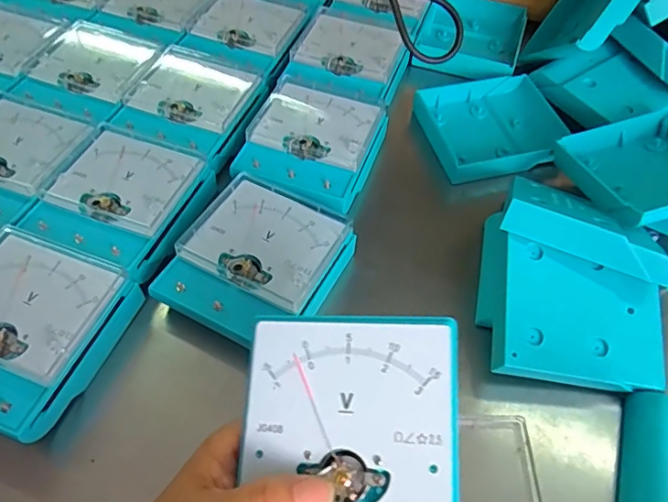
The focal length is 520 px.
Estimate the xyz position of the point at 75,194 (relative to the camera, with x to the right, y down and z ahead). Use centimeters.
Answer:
(-19.2, -4.2, 38.5)

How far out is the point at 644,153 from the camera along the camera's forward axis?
432mm

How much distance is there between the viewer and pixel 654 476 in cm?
30.4

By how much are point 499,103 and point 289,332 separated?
35.8 cm

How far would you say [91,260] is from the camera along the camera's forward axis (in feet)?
1.170

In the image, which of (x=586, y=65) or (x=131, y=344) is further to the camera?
(x=586, y=65)

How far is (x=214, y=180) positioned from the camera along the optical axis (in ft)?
1.406

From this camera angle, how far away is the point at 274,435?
0.237 m

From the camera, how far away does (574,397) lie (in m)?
0.345

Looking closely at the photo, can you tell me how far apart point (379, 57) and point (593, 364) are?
0.326 meters

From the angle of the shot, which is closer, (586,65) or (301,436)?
(301,436)

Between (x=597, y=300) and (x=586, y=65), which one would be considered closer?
(x=597, y=300)

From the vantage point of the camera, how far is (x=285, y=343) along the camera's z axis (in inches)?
9.73

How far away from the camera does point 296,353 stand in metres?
0.245

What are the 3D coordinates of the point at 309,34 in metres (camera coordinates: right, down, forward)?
(-0.024, -0.212, 0.509)

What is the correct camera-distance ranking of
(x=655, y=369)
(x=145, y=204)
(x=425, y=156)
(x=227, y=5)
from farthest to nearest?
(x=227, y=5) > (x=425, y=156) > (x=145, y=204) > (x=655, y=369)

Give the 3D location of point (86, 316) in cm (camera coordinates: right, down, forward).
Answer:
(-15.7, 4.1, 32.8)

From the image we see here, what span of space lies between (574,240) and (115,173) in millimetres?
336

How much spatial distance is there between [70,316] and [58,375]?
1.44 inches

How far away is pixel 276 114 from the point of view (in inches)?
17.26

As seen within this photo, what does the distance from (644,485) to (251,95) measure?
404 mm

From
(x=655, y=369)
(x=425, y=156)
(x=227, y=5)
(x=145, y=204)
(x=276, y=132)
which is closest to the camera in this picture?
(x=655, y=369)

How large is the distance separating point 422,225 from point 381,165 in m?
0.077
